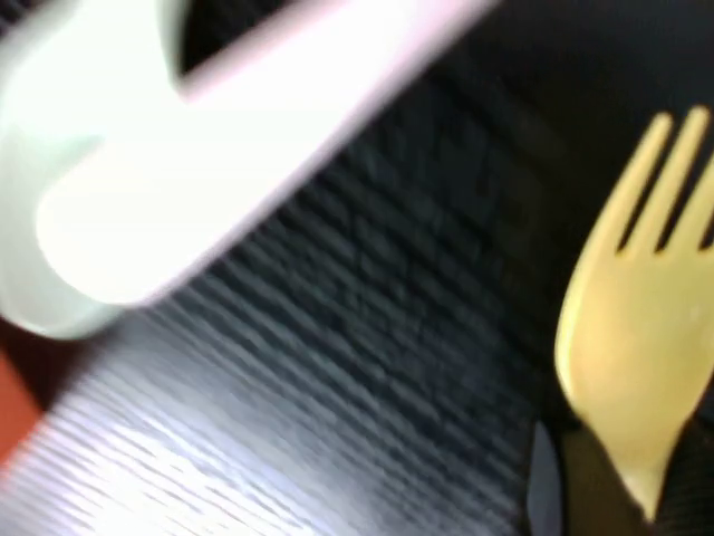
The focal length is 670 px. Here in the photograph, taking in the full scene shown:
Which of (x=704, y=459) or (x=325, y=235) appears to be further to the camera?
(x=325, y=235)

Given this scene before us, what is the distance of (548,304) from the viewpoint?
0.146 metres

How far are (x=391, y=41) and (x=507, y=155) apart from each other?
3.2cm

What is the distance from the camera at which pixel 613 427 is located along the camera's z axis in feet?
0.445

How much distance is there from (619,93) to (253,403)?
10.0 centimetres

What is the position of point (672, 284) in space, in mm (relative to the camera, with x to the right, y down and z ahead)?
(60, 0, 130)

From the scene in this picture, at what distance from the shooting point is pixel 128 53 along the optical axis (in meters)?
0.121

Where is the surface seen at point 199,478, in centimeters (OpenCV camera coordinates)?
(-3.7, 4.6, 16.0)

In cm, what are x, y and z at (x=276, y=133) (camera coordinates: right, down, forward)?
(-1.4, -2.7, 12.4)

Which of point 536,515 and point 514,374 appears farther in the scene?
point 514,374

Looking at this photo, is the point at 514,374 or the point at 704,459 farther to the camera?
the point at 514,374

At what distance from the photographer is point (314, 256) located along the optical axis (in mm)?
143

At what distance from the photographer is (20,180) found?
127mm

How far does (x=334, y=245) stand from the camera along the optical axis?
5.59 inches

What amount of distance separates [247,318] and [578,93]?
8.1 cm

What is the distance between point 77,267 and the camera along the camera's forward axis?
13.2 centimetres

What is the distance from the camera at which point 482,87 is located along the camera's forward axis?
0.430ft

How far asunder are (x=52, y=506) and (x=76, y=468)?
0.041 feet

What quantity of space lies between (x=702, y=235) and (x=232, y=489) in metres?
0.115

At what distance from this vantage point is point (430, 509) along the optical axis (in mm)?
162

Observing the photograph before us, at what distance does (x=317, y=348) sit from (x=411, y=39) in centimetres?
6.7
